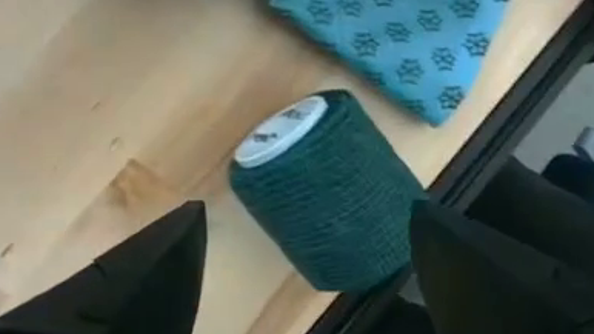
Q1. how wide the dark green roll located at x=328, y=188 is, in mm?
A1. 62 mm

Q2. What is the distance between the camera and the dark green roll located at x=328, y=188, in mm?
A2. 143 mm

